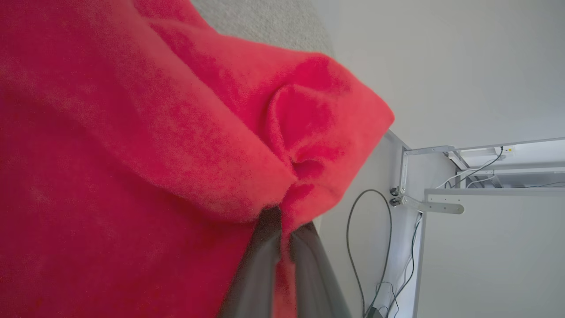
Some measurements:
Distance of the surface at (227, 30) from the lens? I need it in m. 0.165m or so.
